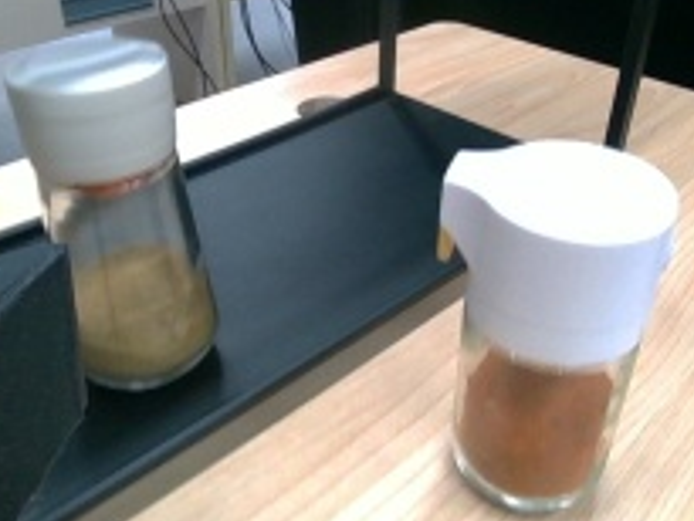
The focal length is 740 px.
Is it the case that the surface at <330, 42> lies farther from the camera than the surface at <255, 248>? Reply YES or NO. YES.
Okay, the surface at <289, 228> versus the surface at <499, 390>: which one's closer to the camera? The surface at <499, 390> is closest.
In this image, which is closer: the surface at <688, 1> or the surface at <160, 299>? The surface at <160, 299> is in front.
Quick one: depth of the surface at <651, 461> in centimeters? That's 30.2 cm.
